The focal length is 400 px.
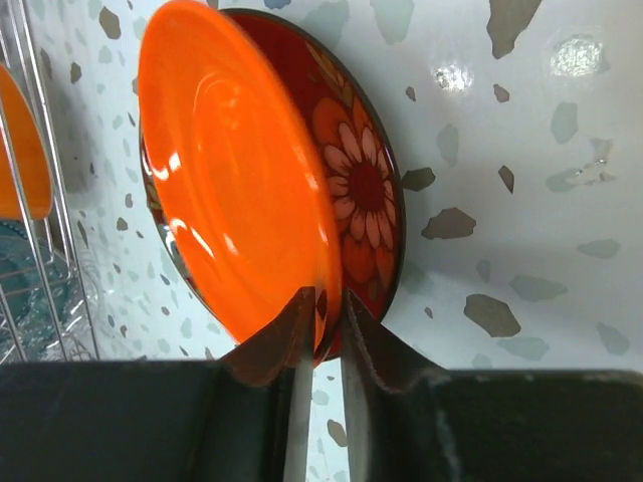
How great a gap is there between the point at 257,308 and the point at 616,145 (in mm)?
158

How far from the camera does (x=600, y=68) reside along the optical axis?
10.6 cm

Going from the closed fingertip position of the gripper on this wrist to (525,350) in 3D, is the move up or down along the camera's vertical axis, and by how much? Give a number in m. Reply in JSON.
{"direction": "down", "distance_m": 0.021}

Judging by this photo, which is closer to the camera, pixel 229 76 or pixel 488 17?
pixel 488 17

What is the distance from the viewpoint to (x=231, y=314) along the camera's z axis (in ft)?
0.68

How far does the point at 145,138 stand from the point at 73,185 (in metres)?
0.18

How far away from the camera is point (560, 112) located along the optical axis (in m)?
0.11

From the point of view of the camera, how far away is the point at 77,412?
3.1cm

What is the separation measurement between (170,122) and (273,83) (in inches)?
3.89

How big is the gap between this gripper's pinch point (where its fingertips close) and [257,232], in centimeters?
5.6

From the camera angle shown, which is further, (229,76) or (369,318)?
(229,76)

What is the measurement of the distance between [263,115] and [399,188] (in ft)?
0.20

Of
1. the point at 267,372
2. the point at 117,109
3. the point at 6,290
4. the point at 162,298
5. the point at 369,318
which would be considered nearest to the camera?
the point at 267,372

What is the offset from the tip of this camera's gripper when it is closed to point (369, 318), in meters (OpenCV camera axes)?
(0.012, 0.001, -0.043)

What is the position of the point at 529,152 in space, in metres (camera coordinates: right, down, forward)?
(0.063, -0.030, 0.123)

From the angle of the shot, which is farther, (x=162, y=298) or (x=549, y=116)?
(x=162, y=298)

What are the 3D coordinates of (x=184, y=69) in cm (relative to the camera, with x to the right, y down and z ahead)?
(-6.1, -7.5, 16.5)

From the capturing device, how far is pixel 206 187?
0.20 metres

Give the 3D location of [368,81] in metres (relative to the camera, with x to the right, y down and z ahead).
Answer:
(0.014, -0.061, 0.145)

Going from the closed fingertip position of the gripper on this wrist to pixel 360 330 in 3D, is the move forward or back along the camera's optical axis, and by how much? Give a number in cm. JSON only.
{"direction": "back", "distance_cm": 5.2}

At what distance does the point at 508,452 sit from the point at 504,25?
0.404ft

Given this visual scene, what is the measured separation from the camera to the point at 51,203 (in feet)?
0.93

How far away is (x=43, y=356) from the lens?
0.39 meters

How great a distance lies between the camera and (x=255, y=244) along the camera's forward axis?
19.1 centimetres

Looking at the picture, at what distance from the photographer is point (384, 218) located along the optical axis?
144mm

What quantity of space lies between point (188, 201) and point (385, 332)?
0.15 metres

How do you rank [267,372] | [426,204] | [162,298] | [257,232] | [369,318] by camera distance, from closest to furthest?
1. [267,372]
2. [369,318]
3. [426,204]
4. [257,232]
5. [162,298]
